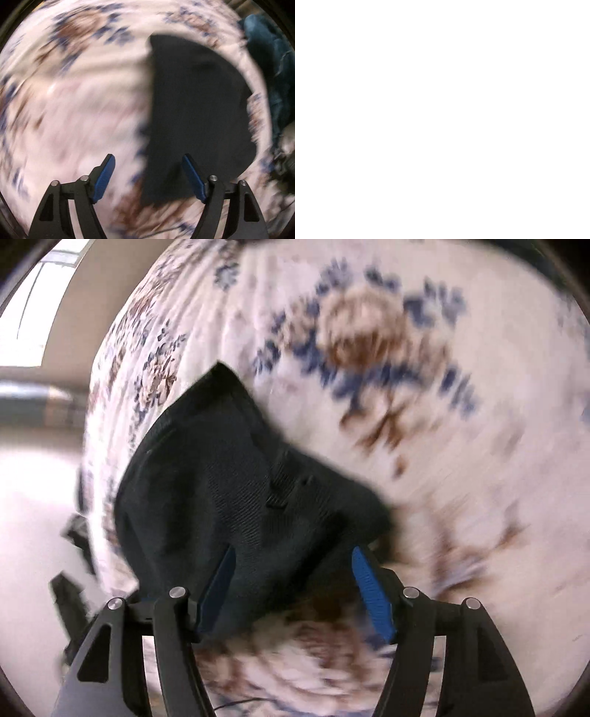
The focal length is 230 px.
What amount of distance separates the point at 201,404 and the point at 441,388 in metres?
0.206

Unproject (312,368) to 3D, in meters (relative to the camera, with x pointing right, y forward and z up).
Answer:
(0.015, 0.180, 0.106)

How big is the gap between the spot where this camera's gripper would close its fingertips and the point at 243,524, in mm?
52

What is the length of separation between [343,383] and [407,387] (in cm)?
5.3

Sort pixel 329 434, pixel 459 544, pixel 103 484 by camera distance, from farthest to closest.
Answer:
pixel 103 484
pixel 329 434
pixel 459 544

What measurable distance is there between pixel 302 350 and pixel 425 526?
18.4cm

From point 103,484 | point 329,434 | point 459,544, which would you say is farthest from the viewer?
point 103,484

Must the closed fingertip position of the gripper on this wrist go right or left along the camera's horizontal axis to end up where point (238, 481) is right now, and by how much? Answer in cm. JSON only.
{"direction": "left", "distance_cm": 4.5}

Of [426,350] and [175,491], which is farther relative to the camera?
[175,491]

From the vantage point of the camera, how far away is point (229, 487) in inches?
6.65

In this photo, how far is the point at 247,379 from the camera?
0.211m

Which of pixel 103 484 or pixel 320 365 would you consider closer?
pixel 320 365

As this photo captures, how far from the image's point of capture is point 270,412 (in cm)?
19.9

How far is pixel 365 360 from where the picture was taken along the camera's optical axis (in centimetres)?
16.0

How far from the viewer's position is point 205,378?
18.4 centimetres

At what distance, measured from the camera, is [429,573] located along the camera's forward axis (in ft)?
0.449

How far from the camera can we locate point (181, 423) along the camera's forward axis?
0.188 metres

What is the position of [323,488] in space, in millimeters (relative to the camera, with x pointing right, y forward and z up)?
(17, 142, 0)

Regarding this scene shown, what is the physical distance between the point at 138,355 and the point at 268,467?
0.485m

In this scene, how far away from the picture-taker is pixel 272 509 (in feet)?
0.504

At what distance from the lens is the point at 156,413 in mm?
288

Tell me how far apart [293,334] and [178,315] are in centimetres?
28.8

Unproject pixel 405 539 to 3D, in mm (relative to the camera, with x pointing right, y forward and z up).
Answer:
(80, 148, -38)

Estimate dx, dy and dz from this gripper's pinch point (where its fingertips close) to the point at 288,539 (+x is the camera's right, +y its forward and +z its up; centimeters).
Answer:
(-0.6, 1.8, 0.2)

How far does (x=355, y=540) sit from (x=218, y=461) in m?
0.122

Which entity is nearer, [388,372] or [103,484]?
[388,372]

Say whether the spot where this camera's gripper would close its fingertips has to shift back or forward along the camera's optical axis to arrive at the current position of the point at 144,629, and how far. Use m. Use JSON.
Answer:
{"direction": "back", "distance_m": 0.072}
